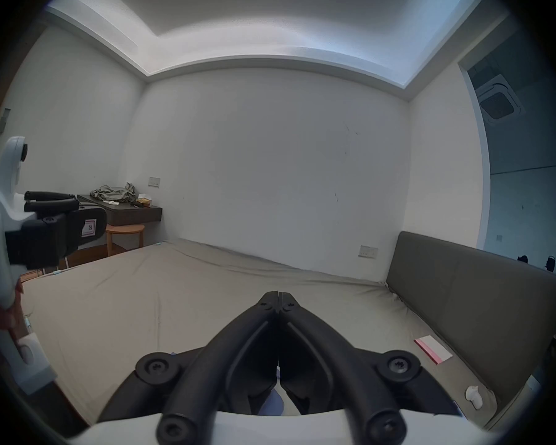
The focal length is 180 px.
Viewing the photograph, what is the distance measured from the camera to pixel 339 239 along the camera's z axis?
141.5 cm

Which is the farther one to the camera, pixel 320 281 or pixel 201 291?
pixel 320 281

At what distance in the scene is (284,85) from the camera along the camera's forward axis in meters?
1.341

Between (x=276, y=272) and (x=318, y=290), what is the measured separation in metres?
0.353

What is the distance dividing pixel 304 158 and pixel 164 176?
138.6cm

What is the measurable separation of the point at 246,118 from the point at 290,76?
63.4cm

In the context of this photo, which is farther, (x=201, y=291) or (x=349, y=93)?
(x=349, y=93)

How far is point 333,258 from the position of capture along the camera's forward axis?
1432 millimetres

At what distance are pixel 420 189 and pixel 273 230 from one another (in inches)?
51.56

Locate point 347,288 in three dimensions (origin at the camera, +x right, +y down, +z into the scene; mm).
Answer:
(520, 488, 1186)

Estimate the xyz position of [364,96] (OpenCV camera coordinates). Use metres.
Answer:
(0.847, -1.219, 1.280)

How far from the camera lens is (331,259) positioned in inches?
56.48

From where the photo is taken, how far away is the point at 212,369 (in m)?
0.045

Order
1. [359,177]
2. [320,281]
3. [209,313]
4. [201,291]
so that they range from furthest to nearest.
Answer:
[359,177] > [320,281] > [201,291] > [209,313]

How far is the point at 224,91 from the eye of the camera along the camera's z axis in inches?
54.87

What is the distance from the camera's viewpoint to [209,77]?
4.558ft

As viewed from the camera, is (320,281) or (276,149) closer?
(320,281)

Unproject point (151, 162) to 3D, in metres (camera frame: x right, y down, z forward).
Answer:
(-1.388, -0.652, 1.527)

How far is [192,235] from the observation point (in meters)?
1.540

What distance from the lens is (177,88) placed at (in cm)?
142.7

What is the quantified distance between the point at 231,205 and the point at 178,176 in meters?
0.649

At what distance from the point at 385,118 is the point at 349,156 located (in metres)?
0.608

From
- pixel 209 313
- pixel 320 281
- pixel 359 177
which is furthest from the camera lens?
pixel 359 177
